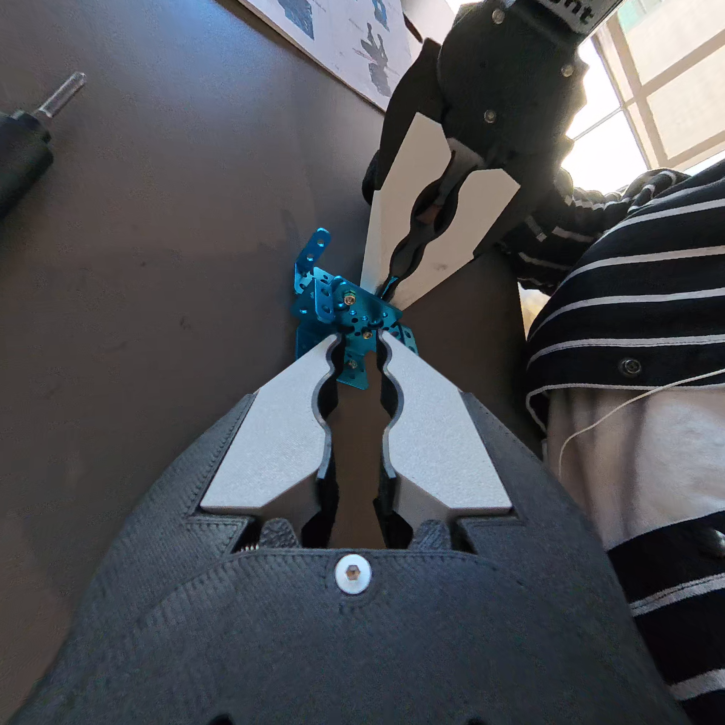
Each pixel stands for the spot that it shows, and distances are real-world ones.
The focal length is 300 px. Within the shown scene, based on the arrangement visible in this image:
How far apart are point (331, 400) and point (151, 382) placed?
6.7cm

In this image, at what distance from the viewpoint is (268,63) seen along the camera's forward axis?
185 millimetres

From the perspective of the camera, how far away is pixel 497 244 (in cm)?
31.0

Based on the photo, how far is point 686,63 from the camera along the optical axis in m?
2.771

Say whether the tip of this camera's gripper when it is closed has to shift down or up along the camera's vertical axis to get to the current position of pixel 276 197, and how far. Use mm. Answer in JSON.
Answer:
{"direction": "up", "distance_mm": 76}

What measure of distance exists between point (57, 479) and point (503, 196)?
8.27 inches

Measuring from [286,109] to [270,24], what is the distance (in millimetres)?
61

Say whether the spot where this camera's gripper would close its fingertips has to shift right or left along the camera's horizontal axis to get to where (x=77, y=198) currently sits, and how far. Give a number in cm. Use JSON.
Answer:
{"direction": "left", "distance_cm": 10.3}

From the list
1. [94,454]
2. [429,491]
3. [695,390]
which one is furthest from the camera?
[695,390]

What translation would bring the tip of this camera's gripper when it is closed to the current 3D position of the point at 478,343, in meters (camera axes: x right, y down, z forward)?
(0.100, -0.002, 0.109)

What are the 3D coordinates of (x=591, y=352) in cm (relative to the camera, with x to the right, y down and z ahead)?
(16.4, -0.7, 21.9)

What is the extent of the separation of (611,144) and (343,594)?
16.802 feet

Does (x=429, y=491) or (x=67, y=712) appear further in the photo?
(x=429, y=491)

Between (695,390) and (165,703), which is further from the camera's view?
(695,390)

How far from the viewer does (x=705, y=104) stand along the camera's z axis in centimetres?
304.0

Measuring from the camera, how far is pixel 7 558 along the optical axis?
82mm

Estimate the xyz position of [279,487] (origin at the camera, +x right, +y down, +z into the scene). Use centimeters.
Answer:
(-1.9, 2.8, 6.8)

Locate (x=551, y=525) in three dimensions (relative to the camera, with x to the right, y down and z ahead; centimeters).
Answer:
(3.8, 3.2, 6.0)

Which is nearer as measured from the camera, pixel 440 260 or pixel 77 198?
pixel 77 198

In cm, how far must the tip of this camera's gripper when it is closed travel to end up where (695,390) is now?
21.7

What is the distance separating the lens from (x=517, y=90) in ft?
0.472

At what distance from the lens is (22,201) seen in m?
0.101

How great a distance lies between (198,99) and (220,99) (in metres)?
0.012

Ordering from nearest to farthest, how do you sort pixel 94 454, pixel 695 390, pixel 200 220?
1. pixel 94 454
2. pixel 200 220
3. pixel 695 390

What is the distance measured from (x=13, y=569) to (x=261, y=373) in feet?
0.294

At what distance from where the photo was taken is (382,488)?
7.8 cm

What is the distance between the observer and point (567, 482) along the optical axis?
0.802 feet
